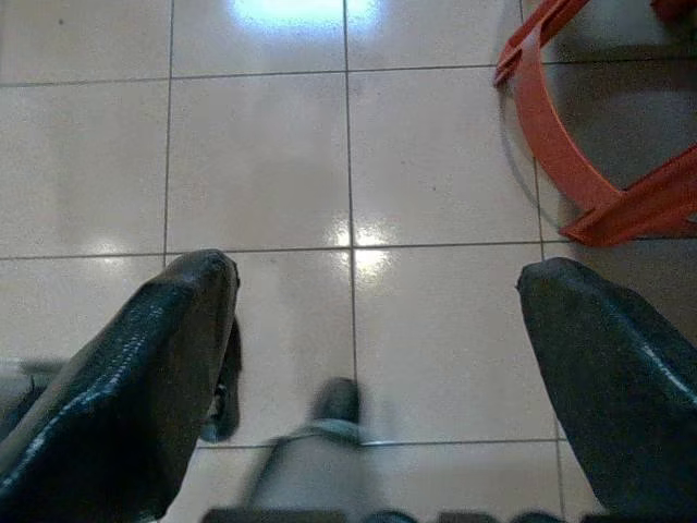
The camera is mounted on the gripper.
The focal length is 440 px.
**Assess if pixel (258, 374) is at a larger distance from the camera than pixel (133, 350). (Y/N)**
Y

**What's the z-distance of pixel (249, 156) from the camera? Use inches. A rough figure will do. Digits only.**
28

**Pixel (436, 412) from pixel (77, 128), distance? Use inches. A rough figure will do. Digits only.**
28

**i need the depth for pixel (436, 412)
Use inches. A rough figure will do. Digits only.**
25

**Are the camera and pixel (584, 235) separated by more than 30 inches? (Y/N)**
N

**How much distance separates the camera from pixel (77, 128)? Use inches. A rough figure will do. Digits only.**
28

